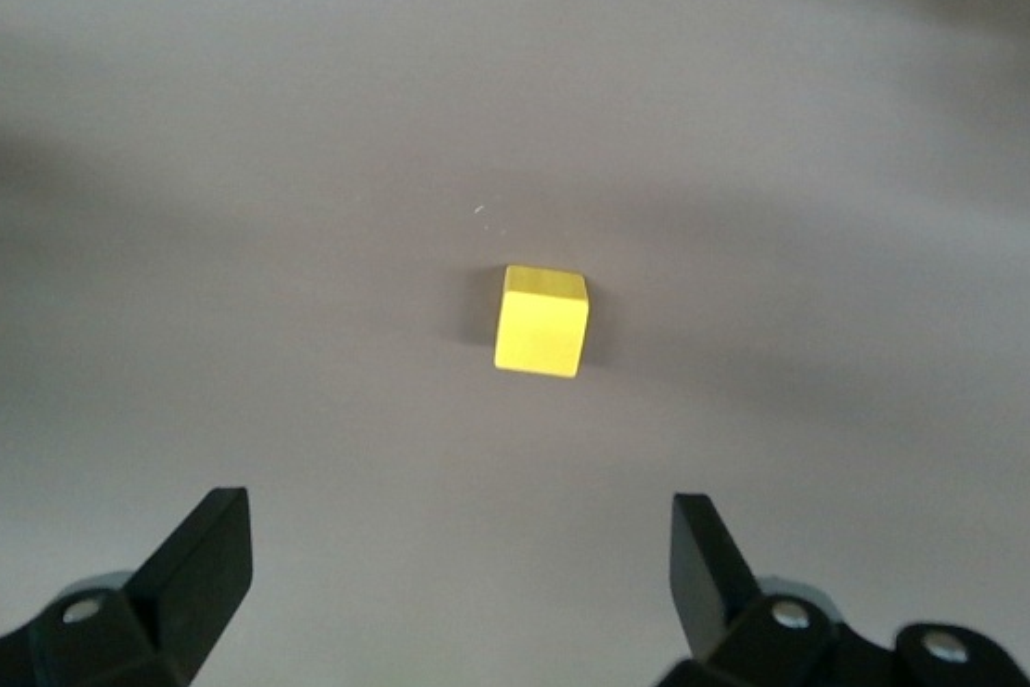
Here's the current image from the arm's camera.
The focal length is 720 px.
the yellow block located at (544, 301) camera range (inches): 16
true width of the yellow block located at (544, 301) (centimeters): 5
